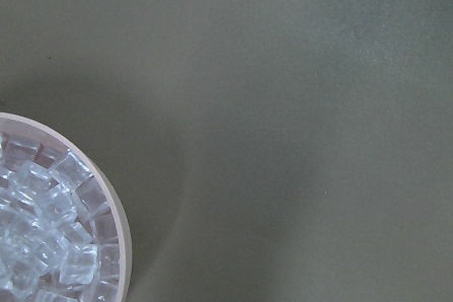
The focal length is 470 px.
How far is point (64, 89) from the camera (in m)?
0.407
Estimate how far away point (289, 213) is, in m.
0.377
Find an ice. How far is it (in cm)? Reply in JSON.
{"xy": [20, 149], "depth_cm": 34.8}
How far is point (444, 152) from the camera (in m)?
0.367
